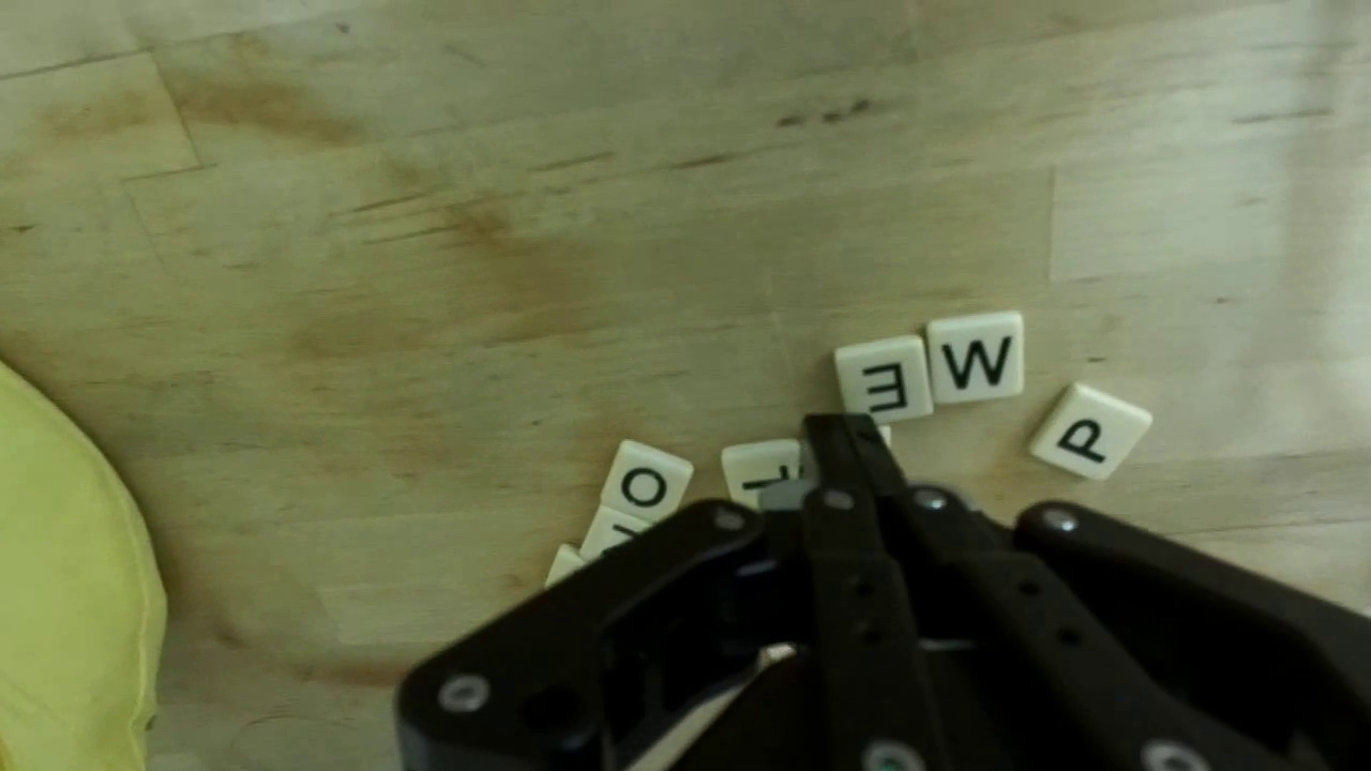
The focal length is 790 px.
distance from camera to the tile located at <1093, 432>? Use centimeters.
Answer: 17.0
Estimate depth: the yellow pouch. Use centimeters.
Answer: 20.0
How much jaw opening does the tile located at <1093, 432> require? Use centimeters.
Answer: 2.0
